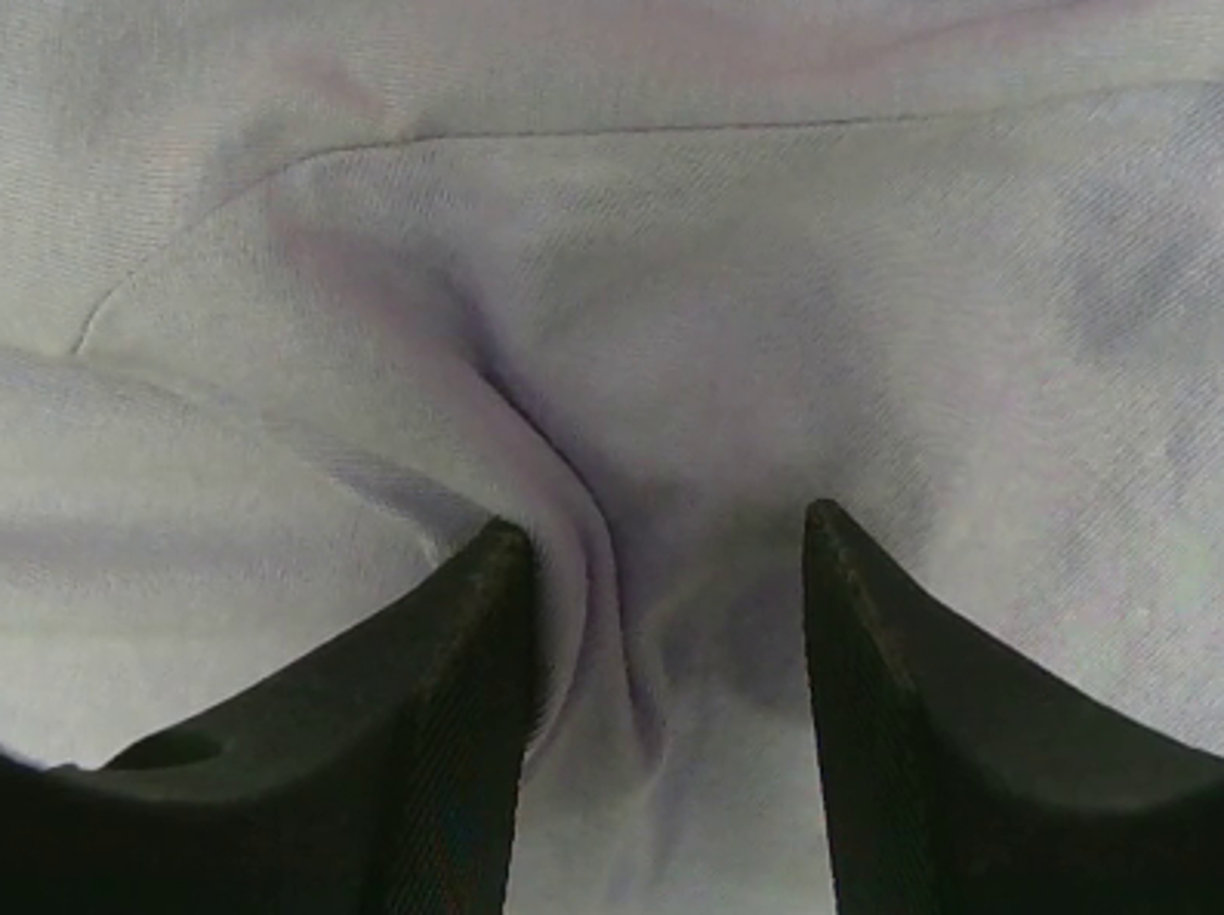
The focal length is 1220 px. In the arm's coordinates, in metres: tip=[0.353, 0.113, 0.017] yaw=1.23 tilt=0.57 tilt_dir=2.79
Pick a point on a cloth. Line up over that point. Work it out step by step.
Cloth: at (328, 90)
Where the gripper would land: (671, 502)
Gap right in the picture ≈ -0.039 m
Gap up in the picture ≈ 0.052 m
Picture right, in the arm's axes = (cos(yaw), sin(yaw)) = (cos(1.23), sin(1.23)) = (0.334, 0.942)
Picture up, in the arm's axes = (-sin(yaw), cos(yaw)) = (-0.942, 0.334)
Move = gap right × picture right + gap up × picture up = -0.039 × (0.334, 0.942) + 0.052 × (-0.942, 0.334) = (-0.062, -0.019) m
New position = tip + move = (0.353, 0.113) + (-0.062, -0.019) = (0.291, 0.094) m
Distance to move = √((-0.062)² + (-0.019)²) = 0.065 m
Lined up already (within 0.02 m)? 0.065 ≥ 0.02, so no
